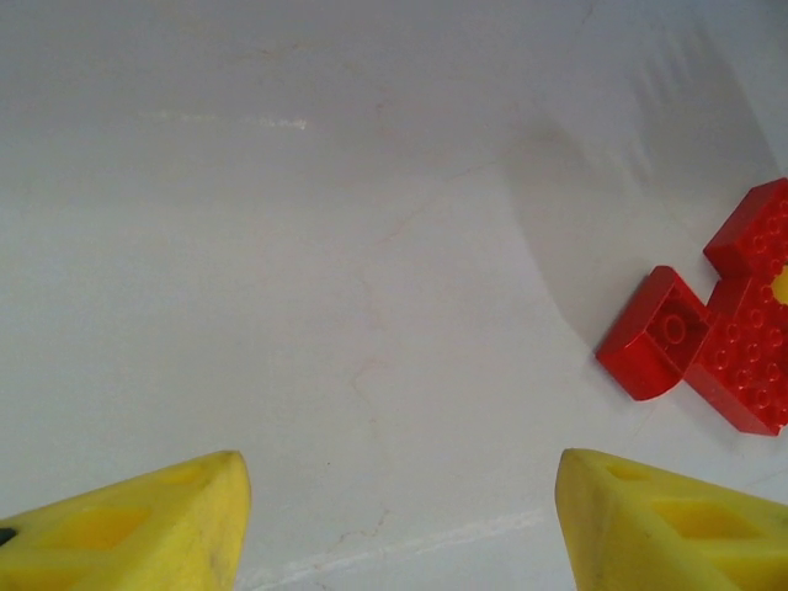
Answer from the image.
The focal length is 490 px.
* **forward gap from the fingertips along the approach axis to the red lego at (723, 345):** 5.2 in
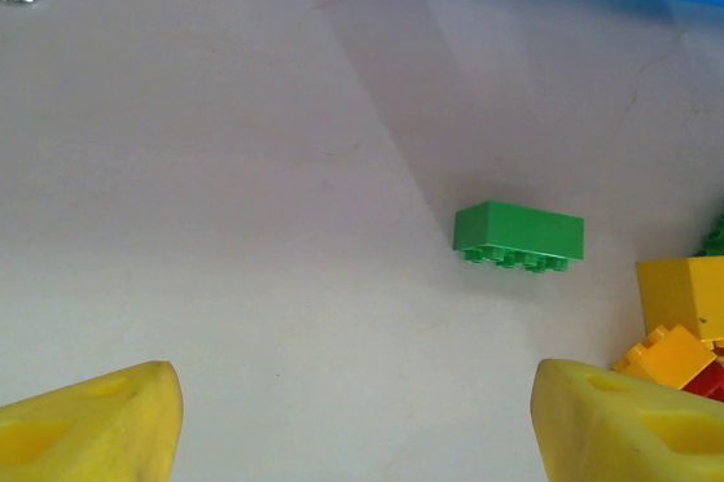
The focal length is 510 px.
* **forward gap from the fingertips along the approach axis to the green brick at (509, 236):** 4.6 in
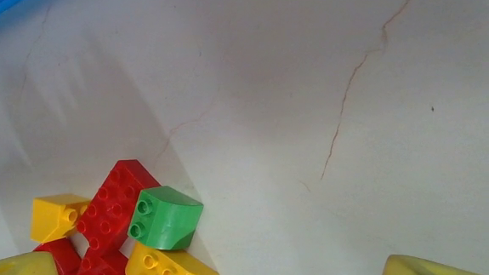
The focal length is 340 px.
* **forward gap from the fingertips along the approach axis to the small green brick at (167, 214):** 3.8 in
